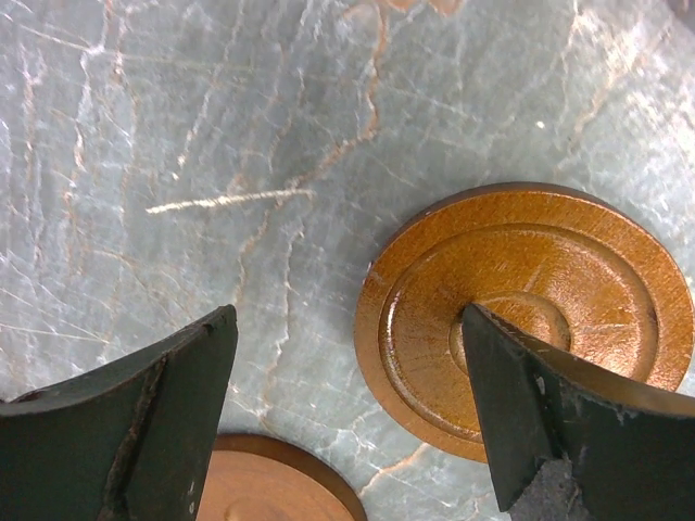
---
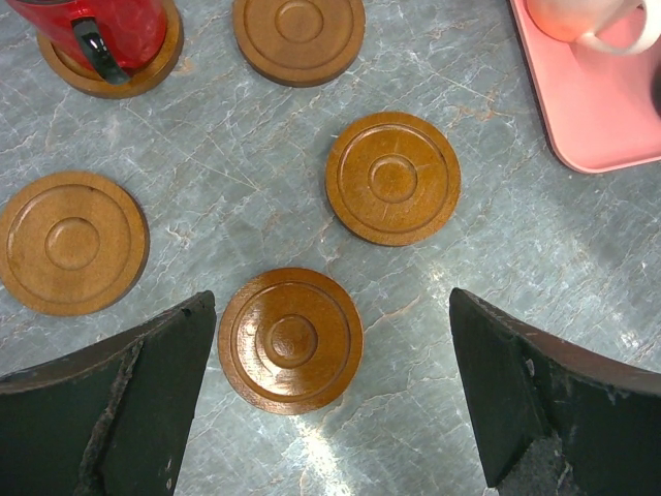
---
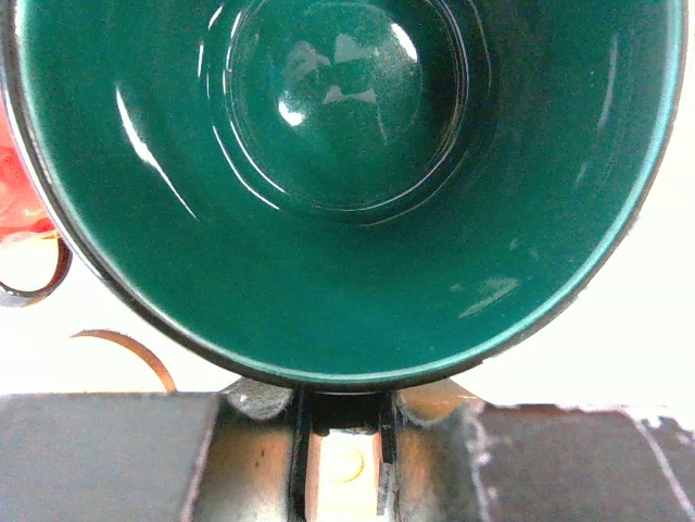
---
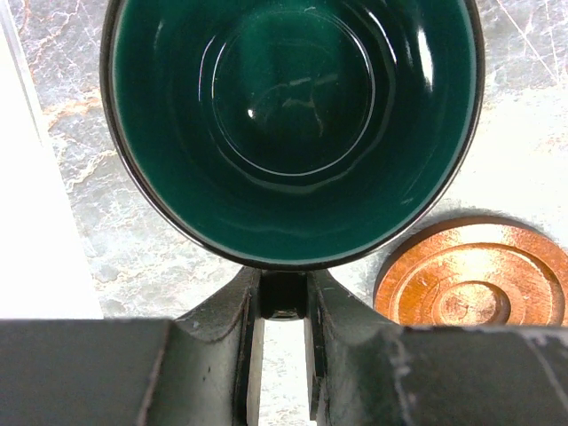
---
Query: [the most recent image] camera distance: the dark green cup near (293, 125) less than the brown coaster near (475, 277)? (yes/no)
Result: Yes.
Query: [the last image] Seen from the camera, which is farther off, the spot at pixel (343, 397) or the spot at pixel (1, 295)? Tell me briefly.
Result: the spot at pixel (1, 295)
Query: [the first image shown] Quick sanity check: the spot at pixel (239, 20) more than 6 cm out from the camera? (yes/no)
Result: Yes.
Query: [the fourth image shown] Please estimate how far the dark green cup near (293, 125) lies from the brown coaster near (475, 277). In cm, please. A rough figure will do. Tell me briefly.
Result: roughly 13 cm
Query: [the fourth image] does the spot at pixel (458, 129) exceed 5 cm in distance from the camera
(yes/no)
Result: Yes.
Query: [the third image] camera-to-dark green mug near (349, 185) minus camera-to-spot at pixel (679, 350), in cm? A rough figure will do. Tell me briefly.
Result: About -11 cm.
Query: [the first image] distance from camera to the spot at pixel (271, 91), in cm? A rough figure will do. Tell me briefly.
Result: Somewhere near 14 cm.
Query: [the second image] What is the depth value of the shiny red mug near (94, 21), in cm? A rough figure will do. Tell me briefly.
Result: Around 24 cm.
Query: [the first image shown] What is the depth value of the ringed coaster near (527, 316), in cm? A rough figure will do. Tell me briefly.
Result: Approximately 14 cm.
